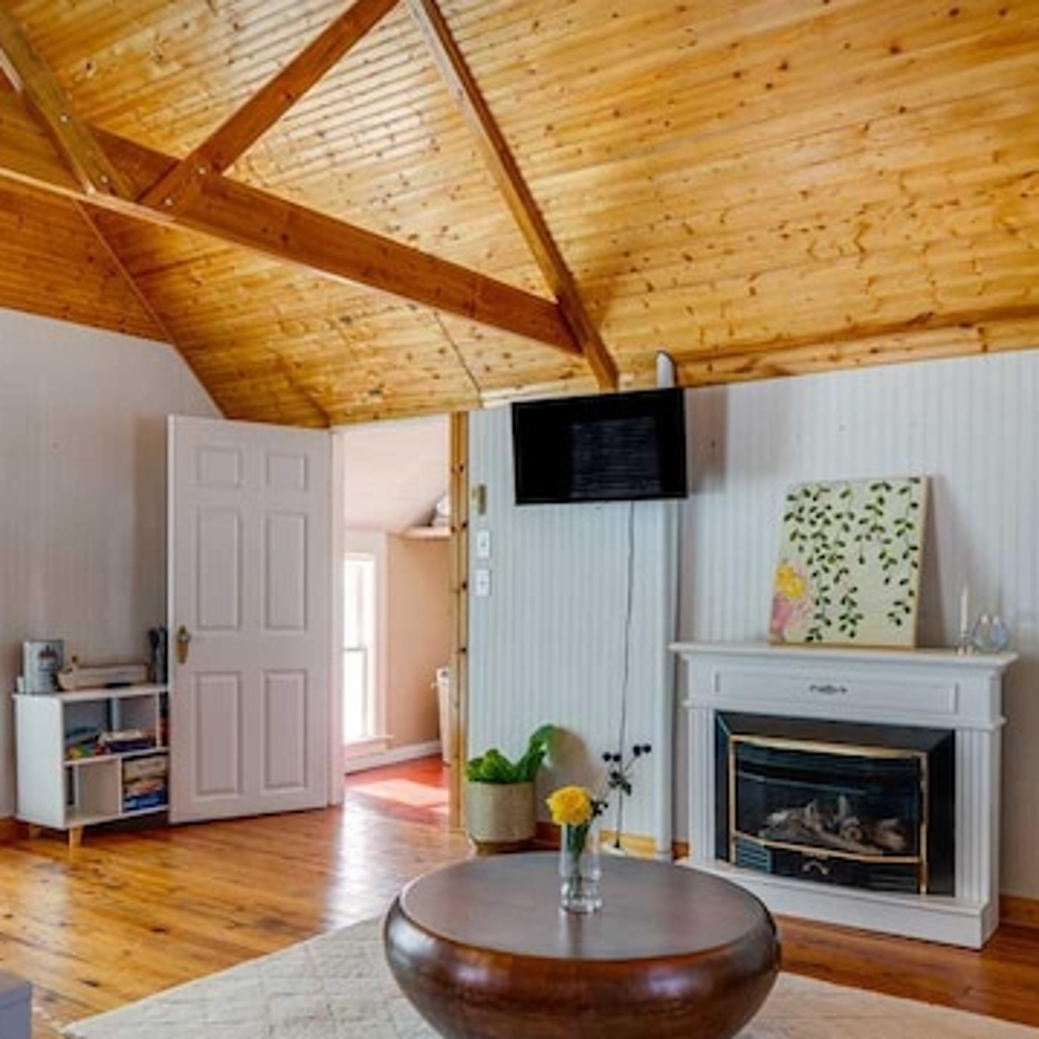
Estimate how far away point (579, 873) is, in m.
2.896
